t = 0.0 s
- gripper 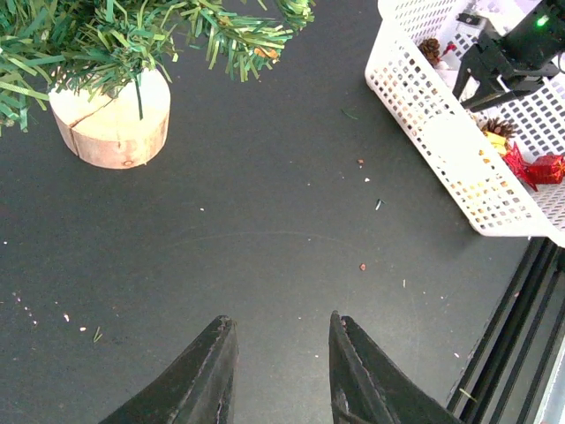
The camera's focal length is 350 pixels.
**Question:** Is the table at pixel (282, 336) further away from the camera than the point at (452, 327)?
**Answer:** No

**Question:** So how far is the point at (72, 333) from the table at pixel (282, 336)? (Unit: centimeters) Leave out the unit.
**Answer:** 17.2

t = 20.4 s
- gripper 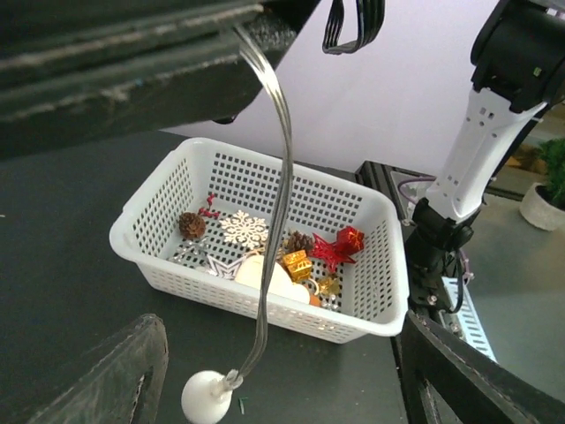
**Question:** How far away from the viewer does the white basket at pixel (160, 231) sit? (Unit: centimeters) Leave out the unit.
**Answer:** 47.0

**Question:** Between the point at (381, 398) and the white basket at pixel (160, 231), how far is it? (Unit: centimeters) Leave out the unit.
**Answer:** 35.5

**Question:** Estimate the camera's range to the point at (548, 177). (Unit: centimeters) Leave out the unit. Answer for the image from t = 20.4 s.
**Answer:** 78.3

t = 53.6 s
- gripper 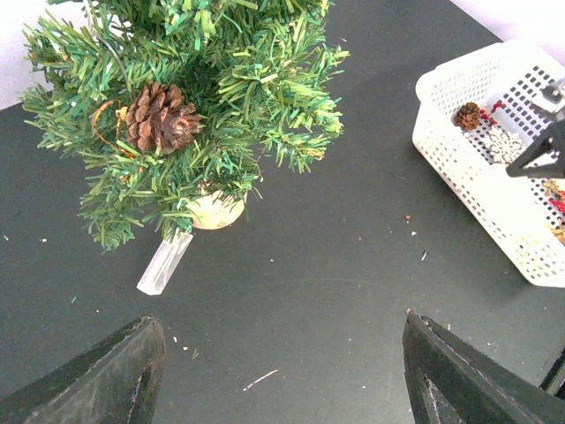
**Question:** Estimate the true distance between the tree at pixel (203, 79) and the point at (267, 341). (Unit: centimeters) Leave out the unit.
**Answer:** 28.0

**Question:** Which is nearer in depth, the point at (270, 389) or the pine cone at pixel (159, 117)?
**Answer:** pine cone at pixel (159, 117)

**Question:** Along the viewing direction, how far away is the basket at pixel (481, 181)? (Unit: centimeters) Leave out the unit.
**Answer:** 44.0

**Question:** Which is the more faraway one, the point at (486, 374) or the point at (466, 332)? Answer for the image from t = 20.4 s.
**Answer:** point at (466, 332)

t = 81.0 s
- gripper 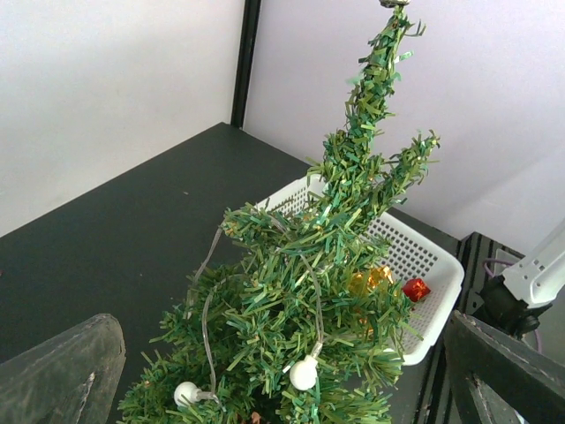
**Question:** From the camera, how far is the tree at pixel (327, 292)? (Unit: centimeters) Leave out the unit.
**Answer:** 20.8

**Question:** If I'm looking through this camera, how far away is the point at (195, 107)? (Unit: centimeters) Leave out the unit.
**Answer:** 87.1

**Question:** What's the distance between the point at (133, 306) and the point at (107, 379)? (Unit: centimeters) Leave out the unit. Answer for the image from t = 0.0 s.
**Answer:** 5.6

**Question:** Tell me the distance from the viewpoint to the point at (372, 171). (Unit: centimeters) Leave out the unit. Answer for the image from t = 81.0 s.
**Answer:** 18.1

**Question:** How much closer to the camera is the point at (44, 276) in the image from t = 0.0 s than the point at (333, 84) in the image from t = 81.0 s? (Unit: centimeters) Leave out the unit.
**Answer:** 58.9

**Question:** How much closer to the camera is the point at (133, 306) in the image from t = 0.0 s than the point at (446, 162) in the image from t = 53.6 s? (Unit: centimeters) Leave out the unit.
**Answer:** 20.0

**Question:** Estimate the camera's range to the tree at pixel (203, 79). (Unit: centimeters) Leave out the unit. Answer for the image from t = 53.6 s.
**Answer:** 23.7

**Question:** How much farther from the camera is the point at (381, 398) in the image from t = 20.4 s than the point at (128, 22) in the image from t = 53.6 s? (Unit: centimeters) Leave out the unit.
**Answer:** 20.9

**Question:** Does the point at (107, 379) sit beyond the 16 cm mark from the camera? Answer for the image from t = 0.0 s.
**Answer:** Yes

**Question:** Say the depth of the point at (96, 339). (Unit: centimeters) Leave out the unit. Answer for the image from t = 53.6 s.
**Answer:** 36.2

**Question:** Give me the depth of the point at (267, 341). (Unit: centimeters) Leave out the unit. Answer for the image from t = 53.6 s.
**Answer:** 38.7

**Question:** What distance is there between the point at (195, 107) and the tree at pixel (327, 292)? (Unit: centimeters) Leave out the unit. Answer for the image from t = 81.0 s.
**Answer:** 77.6

